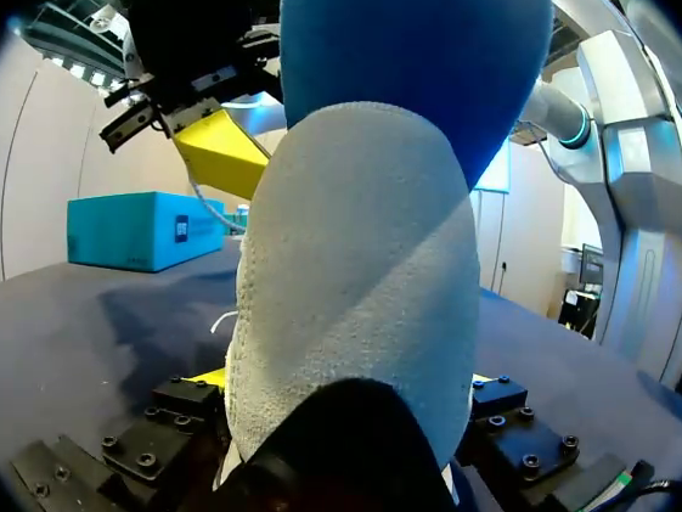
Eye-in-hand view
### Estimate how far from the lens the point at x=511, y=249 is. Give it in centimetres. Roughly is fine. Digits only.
211

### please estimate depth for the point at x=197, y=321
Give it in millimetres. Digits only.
218

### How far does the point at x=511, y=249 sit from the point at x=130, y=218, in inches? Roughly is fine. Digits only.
106

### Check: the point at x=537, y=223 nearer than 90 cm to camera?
no

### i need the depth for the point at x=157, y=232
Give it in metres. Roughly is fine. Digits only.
0.36

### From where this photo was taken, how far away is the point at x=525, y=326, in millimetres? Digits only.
270

